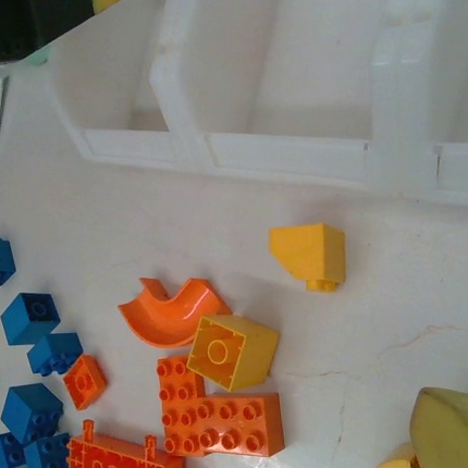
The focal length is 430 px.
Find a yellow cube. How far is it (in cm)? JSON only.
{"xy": [232, 352], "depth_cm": 23.1}
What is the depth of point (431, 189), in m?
0.19
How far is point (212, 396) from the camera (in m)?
0.26
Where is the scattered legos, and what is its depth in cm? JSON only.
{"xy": [202, 450], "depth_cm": 26.7}
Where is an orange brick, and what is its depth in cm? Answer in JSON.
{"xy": [224, 422], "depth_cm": 25.2}
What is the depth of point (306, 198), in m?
0.26
